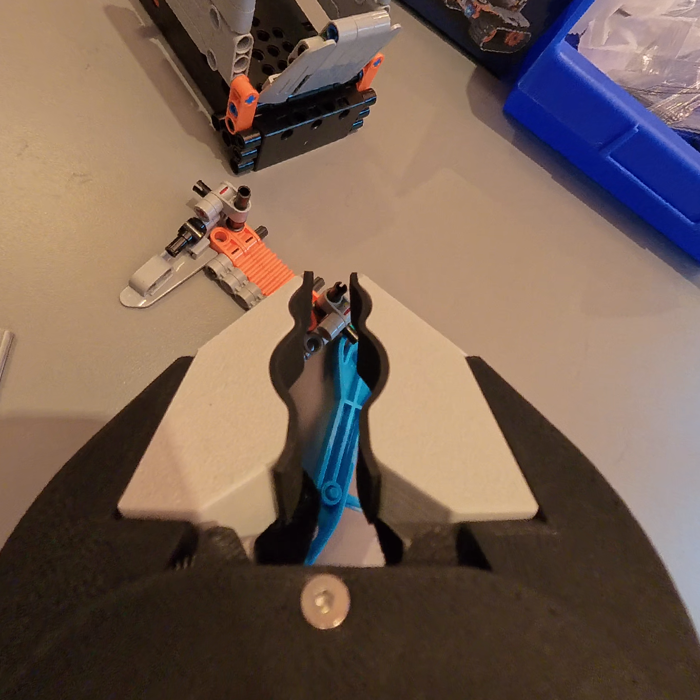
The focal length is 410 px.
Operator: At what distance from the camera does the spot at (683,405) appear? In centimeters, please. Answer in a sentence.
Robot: The distance between the lens and the spot at (683,405) is 25.2 centimeters.
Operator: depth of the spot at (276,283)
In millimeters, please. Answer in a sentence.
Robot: The spot at (276,283) appears at a camera distance of 165 millimeters.
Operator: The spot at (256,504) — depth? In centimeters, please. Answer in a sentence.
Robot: The depth of the spot at (256,504) is 7.0 centimeters.
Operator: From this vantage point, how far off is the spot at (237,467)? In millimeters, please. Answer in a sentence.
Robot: The spot at (237,467) lies at roughly 70 millimeters from the camera.
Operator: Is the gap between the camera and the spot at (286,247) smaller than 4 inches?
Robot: No.
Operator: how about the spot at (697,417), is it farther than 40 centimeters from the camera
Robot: No.
